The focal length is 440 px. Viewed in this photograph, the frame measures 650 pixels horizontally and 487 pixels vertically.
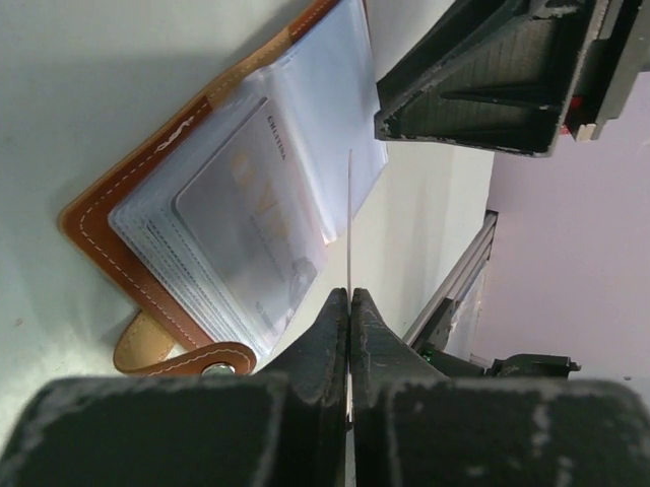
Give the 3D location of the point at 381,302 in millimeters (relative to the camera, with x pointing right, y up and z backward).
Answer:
(43, -44, -325)

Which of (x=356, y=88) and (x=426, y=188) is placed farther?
(x=426, y=188)

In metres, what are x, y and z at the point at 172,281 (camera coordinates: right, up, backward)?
(-0.047, -0.012, -0.139)

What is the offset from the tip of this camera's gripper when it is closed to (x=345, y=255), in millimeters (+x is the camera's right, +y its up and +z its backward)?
(4, 12, -105)

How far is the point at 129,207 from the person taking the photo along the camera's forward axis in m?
0.126

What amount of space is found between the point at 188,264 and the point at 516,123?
0.153 meters

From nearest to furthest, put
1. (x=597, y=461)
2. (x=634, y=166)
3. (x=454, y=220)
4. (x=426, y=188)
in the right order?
(x=597, y=461) < (x=426, y=188) < (x=454, y=220) < (x=634, y=166)

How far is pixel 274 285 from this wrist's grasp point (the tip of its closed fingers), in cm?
3.7

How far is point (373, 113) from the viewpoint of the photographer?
220 millimetres

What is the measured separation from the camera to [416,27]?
25.7 centimetres

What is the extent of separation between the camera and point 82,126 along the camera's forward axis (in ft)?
0.369

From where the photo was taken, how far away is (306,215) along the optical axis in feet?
0.599

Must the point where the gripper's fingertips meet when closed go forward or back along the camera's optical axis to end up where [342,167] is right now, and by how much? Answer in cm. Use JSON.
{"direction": "forward", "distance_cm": 5.7}

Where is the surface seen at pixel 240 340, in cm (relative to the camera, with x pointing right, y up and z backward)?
(-3.2, -3.7, -16.7)

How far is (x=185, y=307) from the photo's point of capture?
0.146m

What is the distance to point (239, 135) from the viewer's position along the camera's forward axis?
13.9 cm

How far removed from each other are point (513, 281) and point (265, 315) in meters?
0.590

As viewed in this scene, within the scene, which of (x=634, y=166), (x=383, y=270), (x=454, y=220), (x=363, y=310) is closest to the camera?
(x=363, y=310)

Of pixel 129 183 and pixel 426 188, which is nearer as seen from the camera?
pixel 129 183

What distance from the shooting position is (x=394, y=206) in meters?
0.298

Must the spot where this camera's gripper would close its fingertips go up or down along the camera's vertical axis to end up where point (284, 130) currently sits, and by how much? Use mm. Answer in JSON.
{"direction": "up", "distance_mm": 59}

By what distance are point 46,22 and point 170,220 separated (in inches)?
2.13

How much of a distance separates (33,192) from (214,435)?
100mm

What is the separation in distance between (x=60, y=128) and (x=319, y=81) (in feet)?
0.318

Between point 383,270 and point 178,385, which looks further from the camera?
point 383,270

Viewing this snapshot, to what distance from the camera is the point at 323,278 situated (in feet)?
0.777

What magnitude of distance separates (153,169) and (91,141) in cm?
1.9
